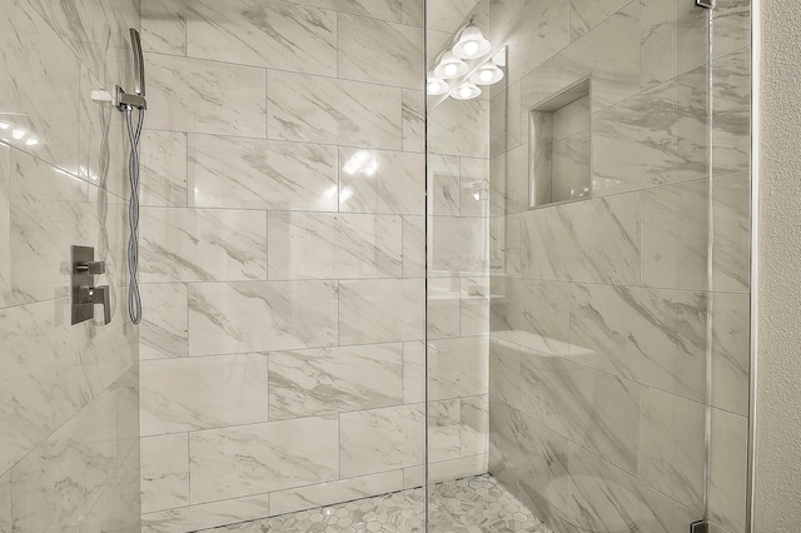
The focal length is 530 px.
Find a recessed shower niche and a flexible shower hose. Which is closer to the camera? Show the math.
Recessed shower niche: at (561, 147), depth: about 140.7 cm
Flexible shower hose: at (133, 215), depth: about 202.9 cm
Depths: 140.7 < 202.9
Answer: recessed shower niche
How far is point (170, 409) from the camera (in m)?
2.197
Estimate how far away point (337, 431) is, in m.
2.433
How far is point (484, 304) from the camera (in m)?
1.506
